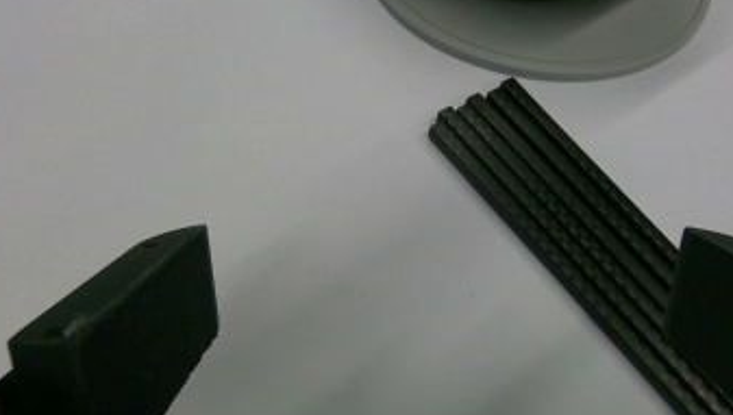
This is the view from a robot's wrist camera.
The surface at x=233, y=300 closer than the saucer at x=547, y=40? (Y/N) Y.
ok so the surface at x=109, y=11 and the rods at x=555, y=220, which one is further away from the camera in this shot surface at x=109, y=11
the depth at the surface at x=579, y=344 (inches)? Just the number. 5.1
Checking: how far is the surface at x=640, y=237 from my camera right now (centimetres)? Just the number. 14.2
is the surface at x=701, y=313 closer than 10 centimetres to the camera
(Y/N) Y.
